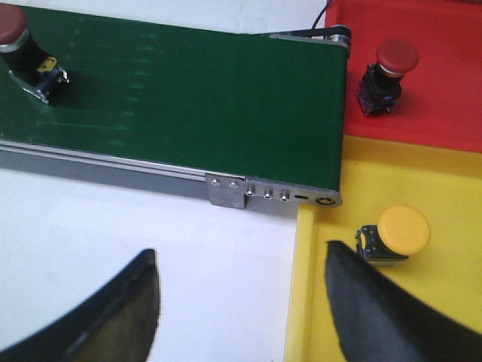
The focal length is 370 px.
**Question:** Please say if the yellow plastic tray located at (385, 173) is on the left or right of the tool.
**Answer:** Right

**Question:** Is the red plastic tray located at (437, 112) to the gripper's left or to its right?
**Answer:** Right

**Question:** Robot, how far forward along the approach axis is the yellow plastic tray located at (385, 173) from your fingertips?
**Answer:** 257 mm

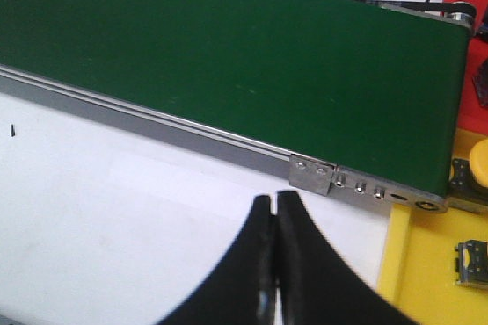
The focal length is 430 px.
**Question:** Please say if the yellow tray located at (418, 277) is on the left or right of the tool.
**Answer:** Right

**Question:** Robot, how far forward along the approach axis is the yellow tray from your fingertips?
**Answer:** 174 mm

